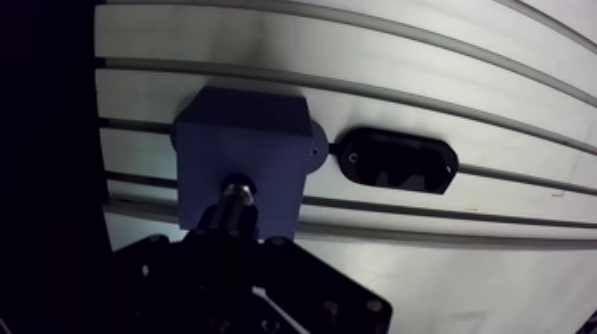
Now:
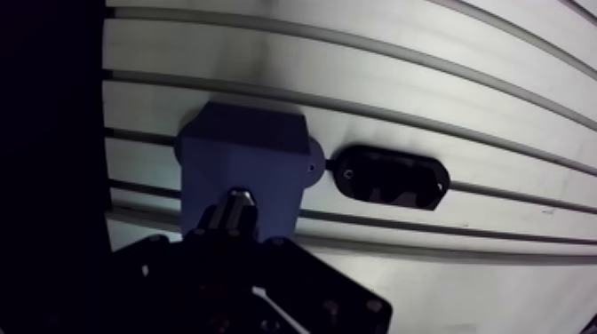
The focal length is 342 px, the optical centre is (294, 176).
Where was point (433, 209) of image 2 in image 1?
[441, 193]
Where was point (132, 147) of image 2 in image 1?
[128, 136]
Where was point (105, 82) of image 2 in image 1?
[98, 70]
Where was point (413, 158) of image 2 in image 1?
[420, 140]
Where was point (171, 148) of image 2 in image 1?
[168, 136]
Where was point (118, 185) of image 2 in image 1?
[115, 176]
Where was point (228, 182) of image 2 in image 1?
[226, 168]
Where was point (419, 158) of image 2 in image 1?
[426, 140]
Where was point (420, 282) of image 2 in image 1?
[429, 270]
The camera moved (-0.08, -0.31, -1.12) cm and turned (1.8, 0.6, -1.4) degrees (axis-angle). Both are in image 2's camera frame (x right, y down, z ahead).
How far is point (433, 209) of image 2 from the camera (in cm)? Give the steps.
In image 1: (441, 193)
Lens distortion: too large to triangulate
Estimated depth ≈ 25.4 cm
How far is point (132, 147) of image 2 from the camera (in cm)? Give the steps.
In image 1: (128, 136)
Lens distortion: too large to triangulate
Estimated depth ≈ 26.1 cm
